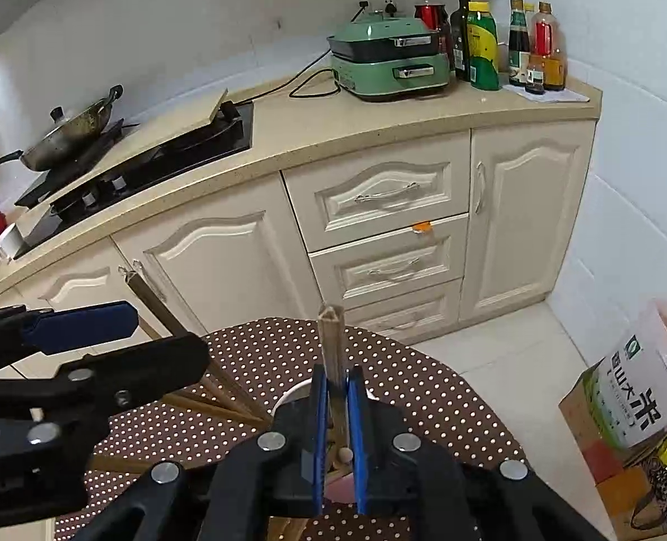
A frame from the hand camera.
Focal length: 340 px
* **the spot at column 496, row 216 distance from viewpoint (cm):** 80.8
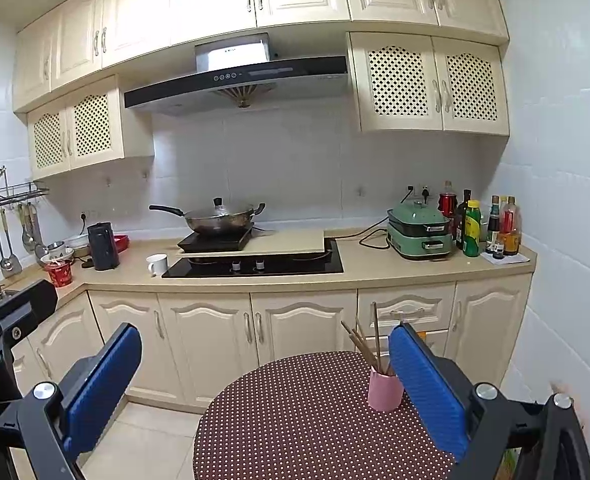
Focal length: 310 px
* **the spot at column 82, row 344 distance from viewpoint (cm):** 111.2
